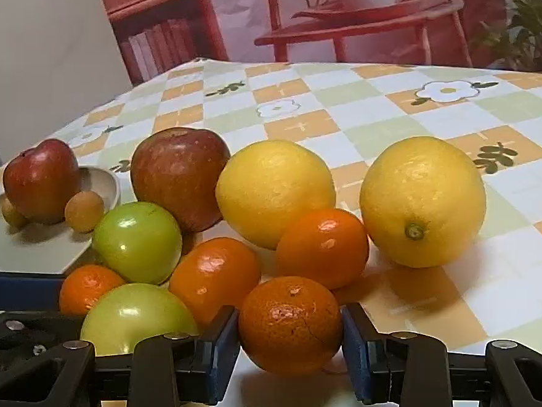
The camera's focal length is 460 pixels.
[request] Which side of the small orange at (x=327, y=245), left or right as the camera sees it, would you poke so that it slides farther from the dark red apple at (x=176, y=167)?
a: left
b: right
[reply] a
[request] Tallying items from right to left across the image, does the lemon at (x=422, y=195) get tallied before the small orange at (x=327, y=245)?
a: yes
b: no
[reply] a
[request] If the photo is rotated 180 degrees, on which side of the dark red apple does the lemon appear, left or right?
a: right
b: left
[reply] b
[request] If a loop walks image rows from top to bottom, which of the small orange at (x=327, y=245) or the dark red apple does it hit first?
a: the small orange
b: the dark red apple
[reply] b
